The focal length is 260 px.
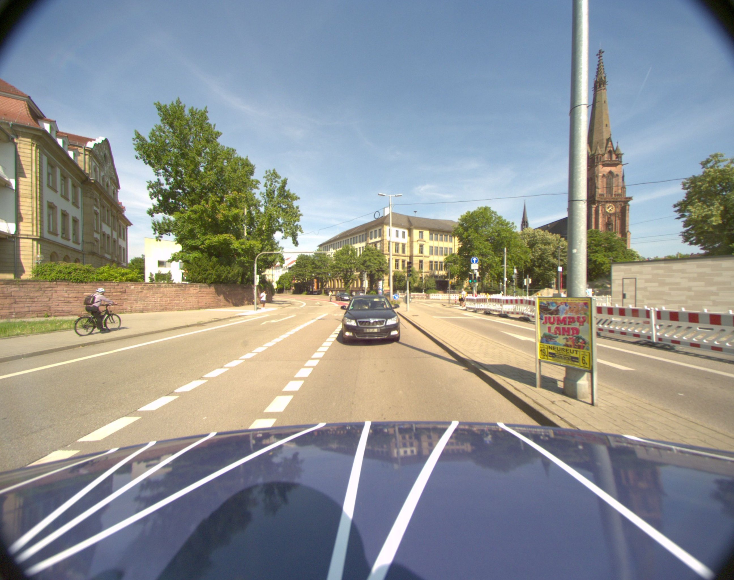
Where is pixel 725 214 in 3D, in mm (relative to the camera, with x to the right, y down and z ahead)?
(46717, -10247, 33753)

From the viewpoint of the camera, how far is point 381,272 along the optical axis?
199 ft

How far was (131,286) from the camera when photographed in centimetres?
1833

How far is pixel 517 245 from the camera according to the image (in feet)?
181

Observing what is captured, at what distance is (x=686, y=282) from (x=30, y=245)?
43716mm

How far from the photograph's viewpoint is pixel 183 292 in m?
21.4

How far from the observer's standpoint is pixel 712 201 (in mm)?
34652

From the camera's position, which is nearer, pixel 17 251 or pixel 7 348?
pixel 7 348

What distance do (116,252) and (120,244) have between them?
6.78 metres

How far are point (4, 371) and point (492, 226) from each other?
2548 inches

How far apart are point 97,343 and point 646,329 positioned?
2158 cm

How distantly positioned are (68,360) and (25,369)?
0.78 meters

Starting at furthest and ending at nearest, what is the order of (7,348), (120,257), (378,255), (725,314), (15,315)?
(378,255), (120,257), (15,315), (725,314), (7,348)

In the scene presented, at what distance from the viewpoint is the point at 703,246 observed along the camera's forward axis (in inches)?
1415

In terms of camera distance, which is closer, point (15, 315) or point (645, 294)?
point (645, 294)

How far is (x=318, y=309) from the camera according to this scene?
2440 centimetres

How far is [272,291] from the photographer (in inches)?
1497

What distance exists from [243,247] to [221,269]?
2.76m

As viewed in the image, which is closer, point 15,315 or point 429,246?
point 15,315

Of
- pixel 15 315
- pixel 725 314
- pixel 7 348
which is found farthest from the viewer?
pixel 15 315

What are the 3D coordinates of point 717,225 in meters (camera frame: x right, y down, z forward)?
(45.67, -8.88, 33.76)

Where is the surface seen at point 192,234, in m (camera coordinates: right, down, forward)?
(-16.65, -5.50, 24.41)

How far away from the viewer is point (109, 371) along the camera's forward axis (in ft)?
19.4
